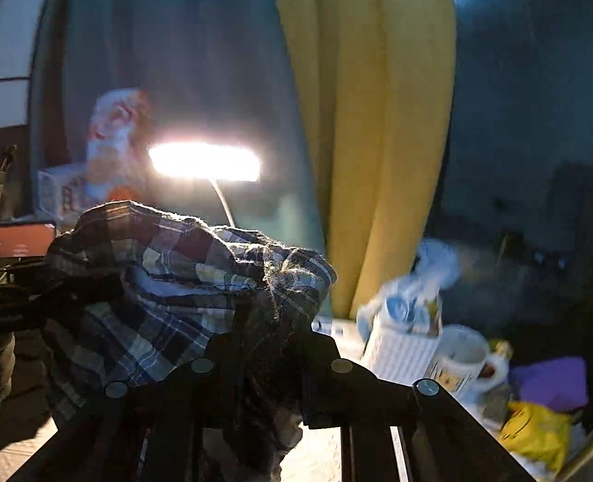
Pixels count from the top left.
Operator: The mug located at (462,359) is how far from the camera, in cm? No need to be exact.
Robot: 33 centimeters.
Operator: Which one's further back, the point at (166,303) or the point at (277,41)?
Robot: The point at (277,41).
Operator: distance camera the pants located at (181,295)
Measure in cm. No need to be exact.
Robot: 13 centimeters.
Operator: Need to know the nearer one: the point at (100,249) or the point at (433,22).
Robot: The point at (100,249).
